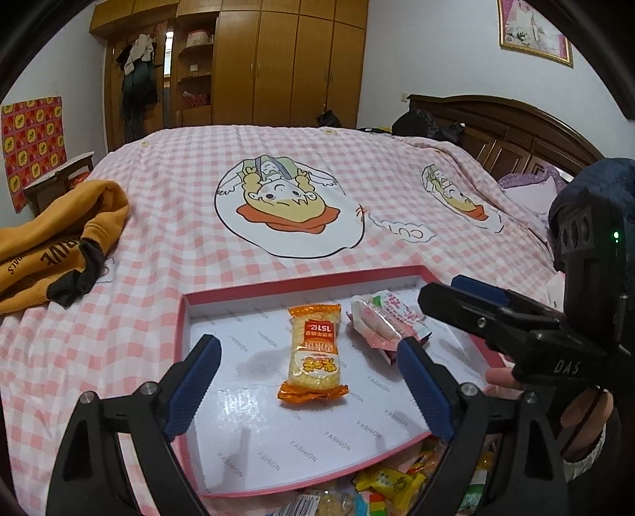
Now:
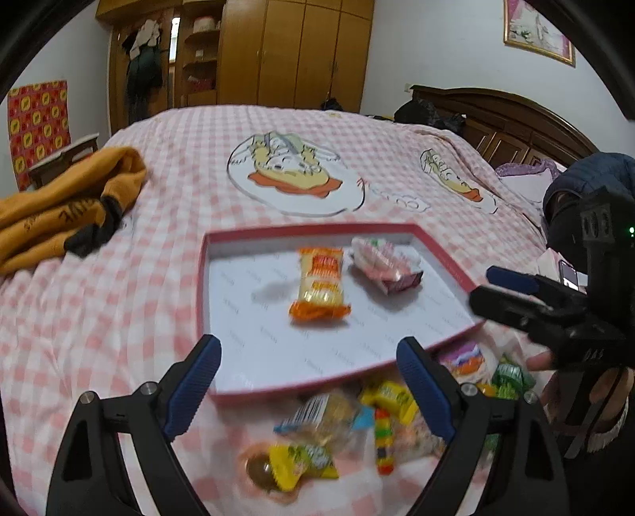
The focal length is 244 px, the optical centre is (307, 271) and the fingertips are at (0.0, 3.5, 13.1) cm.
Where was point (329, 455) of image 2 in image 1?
out of view
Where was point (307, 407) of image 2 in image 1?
[298, 504]
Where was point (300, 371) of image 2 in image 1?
[291, 464]
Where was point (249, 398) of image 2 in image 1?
[237, 500]
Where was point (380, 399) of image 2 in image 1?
[376, 486]
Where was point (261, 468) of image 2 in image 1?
out of view
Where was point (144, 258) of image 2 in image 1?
[123, 319]
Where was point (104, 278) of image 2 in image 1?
[86, 338]
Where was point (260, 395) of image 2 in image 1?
[249, 496]
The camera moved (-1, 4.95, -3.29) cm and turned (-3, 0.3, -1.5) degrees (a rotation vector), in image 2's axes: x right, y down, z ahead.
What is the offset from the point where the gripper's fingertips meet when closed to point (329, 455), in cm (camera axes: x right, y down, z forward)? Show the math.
Same point in image 1: out of view, so can't triangulate
Depth ≈ 11.5 cm
Right of the camera ≈ 1.3 cm
Down from the camera ≈ 11.0 cm
From the fingertips = (right, down, depth) - fingertips = (1.3, 11.0, 11.5) - (0.0, 3.5, 13.1) = (1.3, 7.5, -1.6) cm
Between the fingers? no
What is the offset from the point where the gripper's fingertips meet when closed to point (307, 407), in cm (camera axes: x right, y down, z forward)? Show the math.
Same point in image 1: (298, 504)
Lens distortion: too large to triangulate
Depth ≈ 13.9 cm
Right of the camera ≈ 0.0 cm
Down from the camera ≈ 8.7 cm
From the fingertips = (right, down, depth) - fingertips = (0.0, 8.7, 13.9) - (0.0, 3.5, 13.1) = (0.0, 5.2, 0.8) cm
Between the fingers? no
